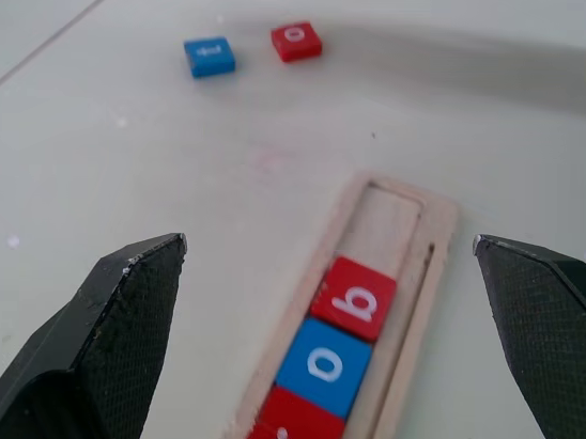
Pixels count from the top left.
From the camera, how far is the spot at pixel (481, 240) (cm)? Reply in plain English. From where the picture was taken, the spot at pixel (481, 240) is about 10.0 centimeters away.
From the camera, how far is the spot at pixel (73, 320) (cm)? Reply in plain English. From where the picture was taken, the spot at pixel (73, 320) is about 6.3 centimeters away.
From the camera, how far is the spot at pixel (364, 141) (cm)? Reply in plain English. From where the picture was taken, the spot at pixel (364, 141) is about 25.2 centimeters away.
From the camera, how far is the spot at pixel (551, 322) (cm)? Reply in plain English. From where the picture was taken, the spot at pixel (551, 322) is about 7.4 centimeters away.
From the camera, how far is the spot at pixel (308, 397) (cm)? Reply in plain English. From where the picture was taken, the spot at pixel (308, 397) is about 16.2 centimeters away.
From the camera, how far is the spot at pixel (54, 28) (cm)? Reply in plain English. From where the picture was taken, the spot at pixel (54, 28) is about 29.4 centimeters away.
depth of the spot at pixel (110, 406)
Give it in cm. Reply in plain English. The depth of the spot at pixel (110, 406) is 6.5 centimeters.
